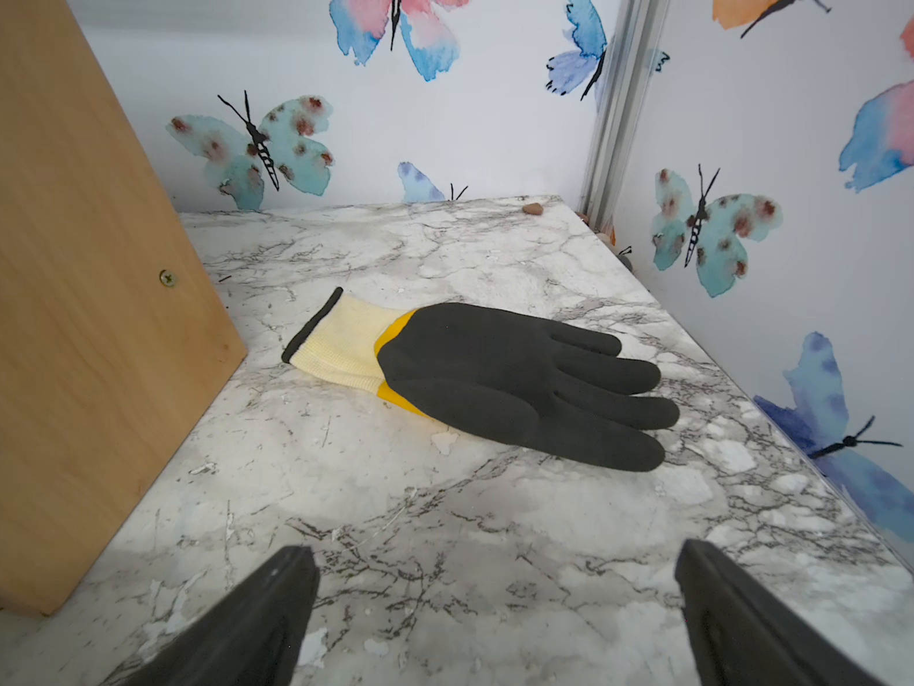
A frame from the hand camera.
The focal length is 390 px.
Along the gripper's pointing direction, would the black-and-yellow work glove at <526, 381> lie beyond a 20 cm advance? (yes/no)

no

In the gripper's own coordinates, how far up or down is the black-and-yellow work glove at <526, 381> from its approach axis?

3.5 cm down

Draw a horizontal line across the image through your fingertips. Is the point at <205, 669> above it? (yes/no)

no

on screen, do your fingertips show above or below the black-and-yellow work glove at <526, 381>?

below

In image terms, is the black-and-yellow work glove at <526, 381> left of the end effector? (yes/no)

no

